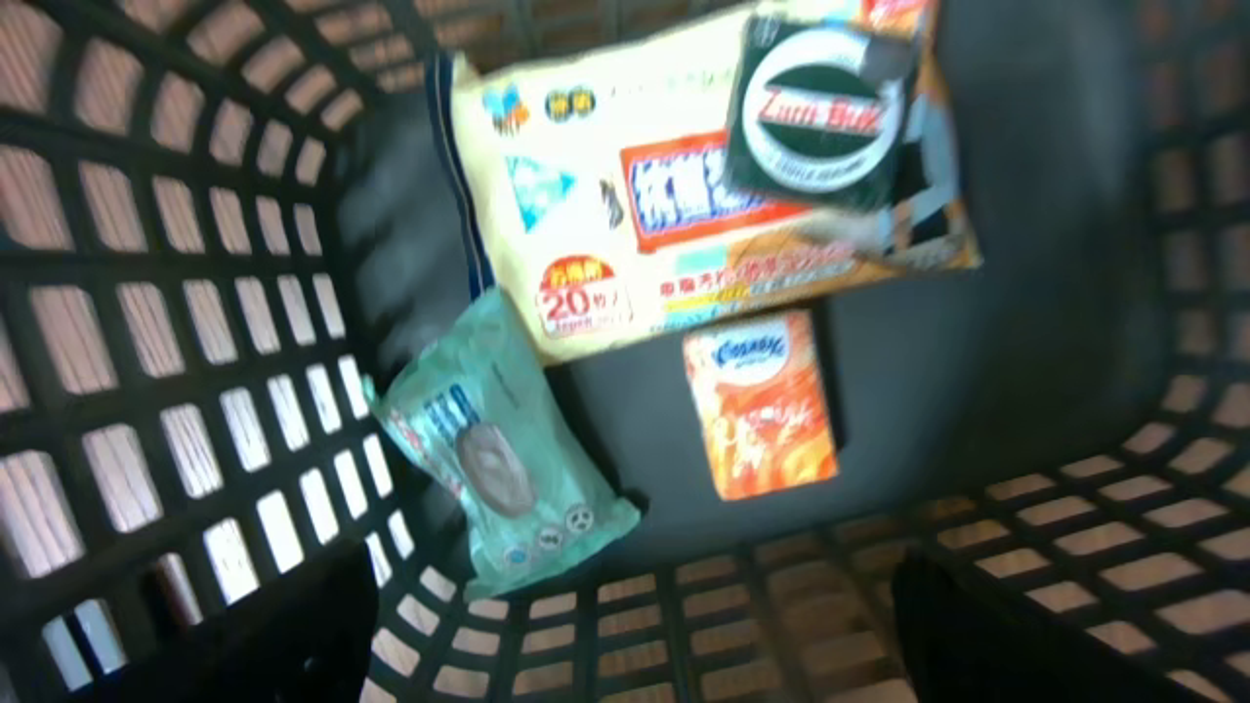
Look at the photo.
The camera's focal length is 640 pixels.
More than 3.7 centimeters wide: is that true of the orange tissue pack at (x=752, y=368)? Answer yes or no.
Yes.

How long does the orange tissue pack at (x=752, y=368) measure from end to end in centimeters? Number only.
7.5

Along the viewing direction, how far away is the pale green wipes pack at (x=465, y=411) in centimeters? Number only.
25.7

